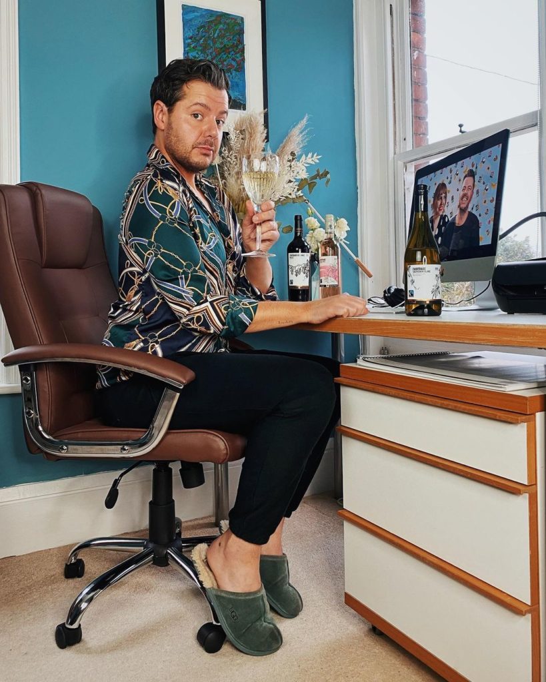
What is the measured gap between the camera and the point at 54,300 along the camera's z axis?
1559 millimetres

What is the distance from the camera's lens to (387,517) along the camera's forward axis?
1278 mm

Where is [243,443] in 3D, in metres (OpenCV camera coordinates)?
(-0.07, 0.24, 1.36)

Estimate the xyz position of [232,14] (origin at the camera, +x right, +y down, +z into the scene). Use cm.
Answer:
(-15, -123, 221)

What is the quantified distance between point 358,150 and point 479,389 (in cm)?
172

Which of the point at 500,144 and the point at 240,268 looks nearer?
the point at 500,144

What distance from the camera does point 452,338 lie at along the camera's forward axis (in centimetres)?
107

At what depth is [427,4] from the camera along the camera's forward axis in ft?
7.95

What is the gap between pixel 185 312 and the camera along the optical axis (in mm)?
1374

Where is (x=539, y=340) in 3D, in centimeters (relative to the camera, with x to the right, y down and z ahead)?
(41, 0, 91)

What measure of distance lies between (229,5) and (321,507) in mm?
1931

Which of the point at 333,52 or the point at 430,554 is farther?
the point at 333,52

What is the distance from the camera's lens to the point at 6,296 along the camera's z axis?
142 cm

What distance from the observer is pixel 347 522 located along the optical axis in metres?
1.41

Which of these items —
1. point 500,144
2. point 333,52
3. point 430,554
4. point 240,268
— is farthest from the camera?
point 333,52

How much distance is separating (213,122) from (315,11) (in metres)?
1.13

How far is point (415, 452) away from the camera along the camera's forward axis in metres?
1.19

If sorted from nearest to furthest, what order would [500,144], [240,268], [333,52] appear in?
[500,144] → [240,268] → [333,52]

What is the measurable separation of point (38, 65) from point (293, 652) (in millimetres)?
1871

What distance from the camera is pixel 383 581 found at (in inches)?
51.5

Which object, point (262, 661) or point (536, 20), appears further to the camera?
point (536, 20)

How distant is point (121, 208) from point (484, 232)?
4.03 ft

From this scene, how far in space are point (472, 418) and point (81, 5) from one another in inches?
71.9
